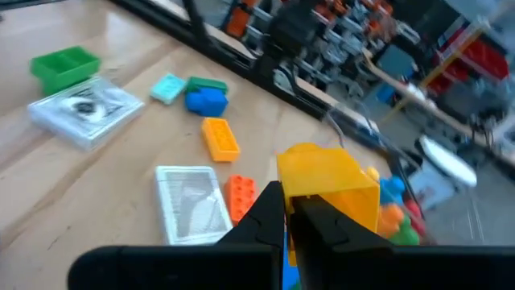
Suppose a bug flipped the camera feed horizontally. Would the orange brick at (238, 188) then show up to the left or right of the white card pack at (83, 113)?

left

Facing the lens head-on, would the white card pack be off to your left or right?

right

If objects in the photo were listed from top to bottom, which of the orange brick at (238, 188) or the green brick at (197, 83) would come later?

the orange brick

